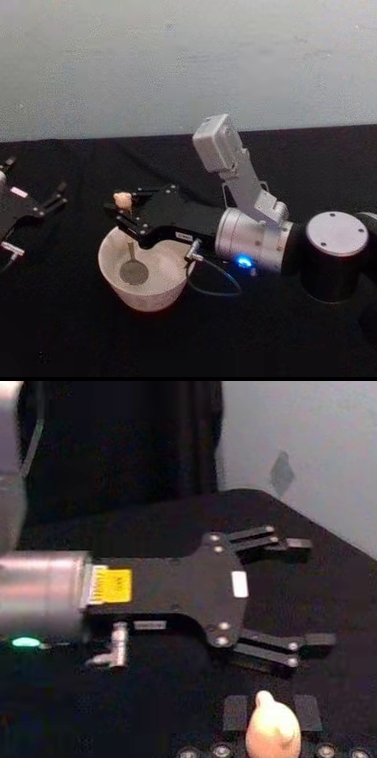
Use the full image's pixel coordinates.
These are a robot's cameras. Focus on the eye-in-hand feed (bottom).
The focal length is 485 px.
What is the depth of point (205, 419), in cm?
87.2
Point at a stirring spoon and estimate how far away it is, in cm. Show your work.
Position in the image: (273, 735)
Opposite edges: (245, 749), (300, 749)
Apparent span = 300 - 245 = 55 px
Actual span ≈ 1.6 cm
Distance = focal length * actual span / apparent span = 485 * 1.6 / 55 = 14.1 cm
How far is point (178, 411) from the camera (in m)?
0.849
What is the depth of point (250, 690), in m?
0.403
